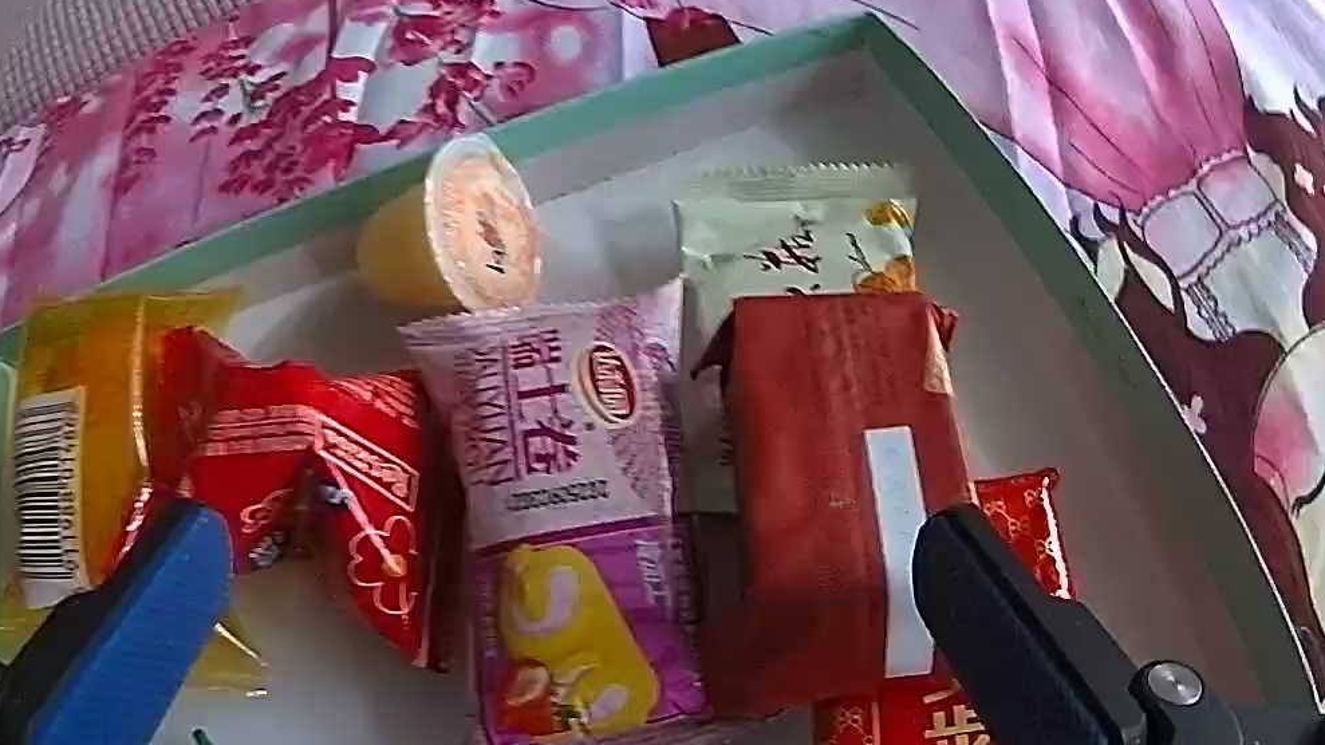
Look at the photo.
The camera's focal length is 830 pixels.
(1) Working right-to-left across the frame, which of the red packet seen at (323, 499) and the pink wafer packet seen at (563, 484) gets handled last, the red packet seen at (323, 499) or the pink wafer packet seen at (563, 484)?
Solution: the red packet
(2) Which way must the camera pan, right or left, for the jelly cup to arrive at the middle of the frame?
Solution: left
(3) Suppose the picture is spun 180°: on which side of the pink wafer packet seen at (563, 484) does the yellow packet seen at (83, 445) land, left or right?
Solution: right
(4) Which way, rightward or leftward in the camera's view, must the jelly cup be slid to knock into the yellow packet seen at (83, 445)?
Solution: leftward
